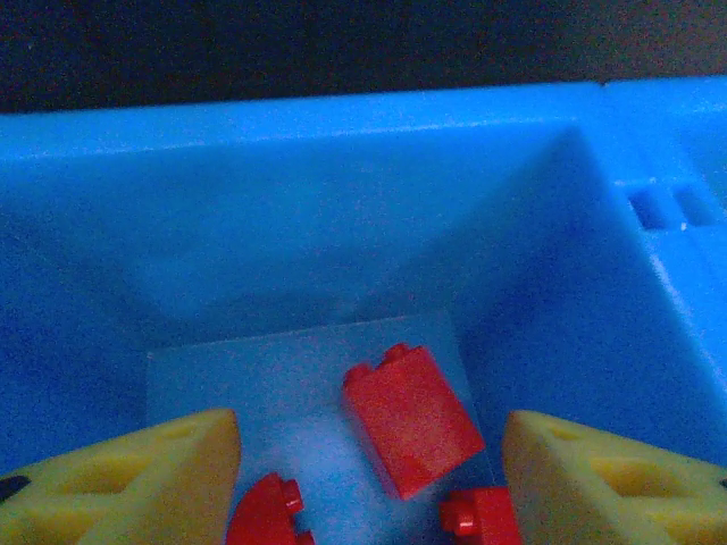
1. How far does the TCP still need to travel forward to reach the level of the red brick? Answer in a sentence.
Ignoring sideways offset, the red brick is ahead of the fingertips along the gripper's axis by 1.5 in.
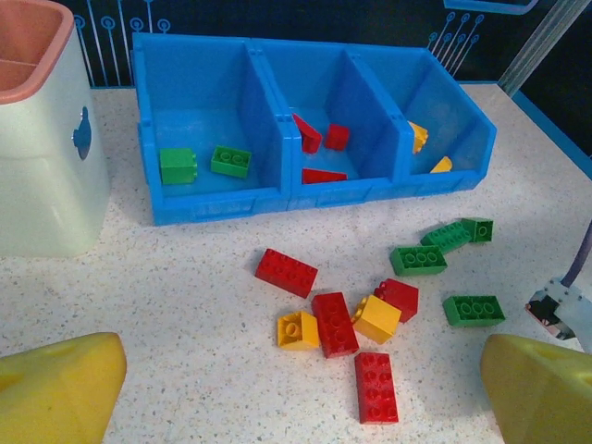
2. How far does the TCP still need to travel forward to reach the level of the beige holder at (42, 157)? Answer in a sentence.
Ignoring sideways offset, the beige holder is ahead of the fingertips along the gripper's axis by 7.4 in.
